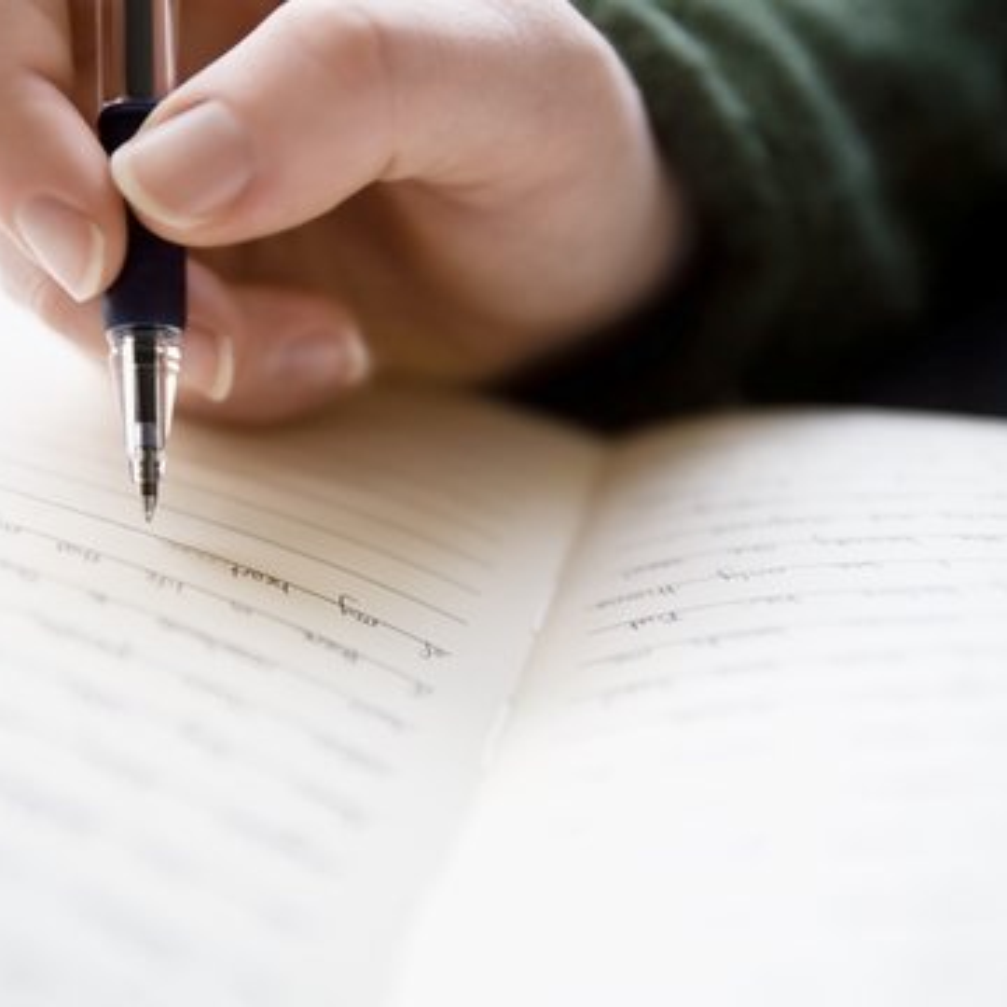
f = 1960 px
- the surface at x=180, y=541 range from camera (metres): 0.258
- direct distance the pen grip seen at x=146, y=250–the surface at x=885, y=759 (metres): 0.112
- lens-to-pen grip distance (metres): 0.254
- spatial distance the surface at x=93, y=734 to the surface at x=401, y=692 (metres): 0.039
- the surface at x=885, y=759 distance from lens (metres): 0.227
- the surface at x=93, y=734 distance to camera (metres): 0.223
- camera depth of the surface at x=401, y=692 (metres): 0.241
